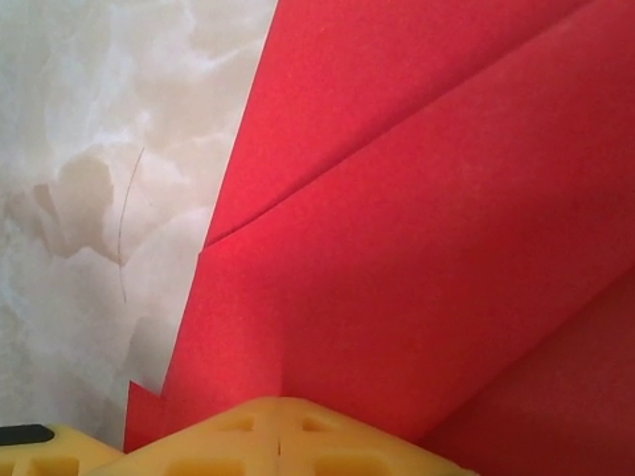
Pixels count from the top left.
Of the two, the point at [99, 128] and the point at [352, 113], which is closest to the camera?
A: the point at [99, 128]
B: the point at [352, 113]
B
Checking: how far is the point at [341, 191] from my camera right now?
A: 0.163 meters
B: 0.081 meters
B
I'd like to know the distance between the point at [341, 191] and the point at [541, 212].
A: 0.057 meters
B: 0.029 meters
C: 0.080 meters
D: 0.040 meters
B
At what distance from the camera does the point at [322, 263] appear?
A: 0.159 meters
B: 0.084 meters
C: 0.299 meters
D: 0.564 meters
B
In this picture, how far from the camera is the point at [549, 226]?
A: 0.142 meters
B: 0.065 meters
B
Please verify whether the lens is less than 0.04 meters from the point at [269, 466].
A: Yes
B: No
B
